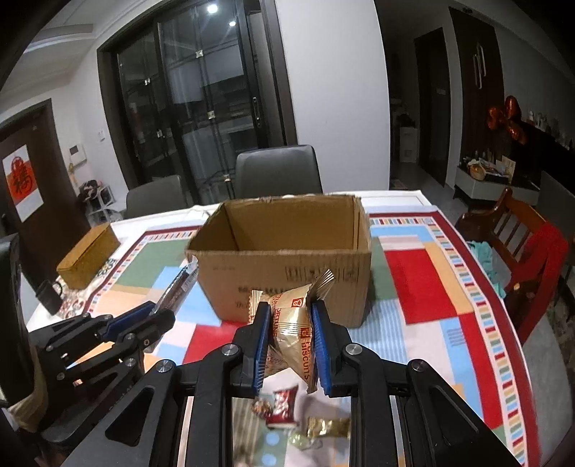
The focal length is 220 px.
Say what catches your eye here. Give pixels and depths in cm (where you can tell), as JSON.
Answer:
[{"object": "gold biscuit packet", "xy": [291, 323], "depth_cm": 10.5}, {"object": "gold candy", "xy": [329, 428], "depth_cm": 19.5}, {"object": "colourful tablecloth", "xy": [424, 273], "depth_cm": 36.7}, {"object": "bar", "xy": [178, 287], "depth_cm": 16.5}, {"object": "woven box", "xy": [88, 248]}, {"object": "red packet", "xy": [284, 410], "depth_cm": 21.1}]

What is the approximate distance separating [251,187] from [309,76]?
774 mm

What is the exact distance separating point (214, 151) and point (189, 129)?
0.274 meters

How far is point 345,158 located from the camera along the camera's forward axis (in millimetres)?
1297

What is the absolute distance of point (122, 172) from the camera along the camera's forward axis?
1470mm

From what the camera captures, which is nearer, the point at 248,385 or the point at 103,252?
the point at 248,385

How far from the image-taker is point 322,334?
0.088 meters

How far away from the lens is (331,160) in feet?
4.316

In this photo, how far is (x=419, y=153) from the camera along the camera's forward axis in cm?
280.3

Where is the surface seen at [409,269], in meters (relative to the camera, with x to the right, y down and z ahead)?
(0.228, 0.043, 0.382)

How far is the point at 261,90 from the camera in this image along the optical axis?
1157 millimetres

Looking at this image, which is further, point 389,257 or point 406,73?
point 406,73

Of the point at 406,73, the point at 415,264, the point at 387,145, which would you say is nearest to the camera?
the point at 415,264

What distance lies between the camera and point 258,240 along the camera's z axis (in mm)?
409

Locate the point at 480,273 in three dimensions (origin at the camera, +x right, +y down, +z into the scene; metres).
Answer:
(0.388, 0.053, 0.328)

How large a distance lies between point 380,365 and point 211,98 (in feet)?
5.496

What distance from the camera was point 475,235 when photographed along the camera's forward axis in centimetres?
58.5

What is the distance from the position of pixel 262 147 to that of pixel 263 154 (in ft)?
1.841
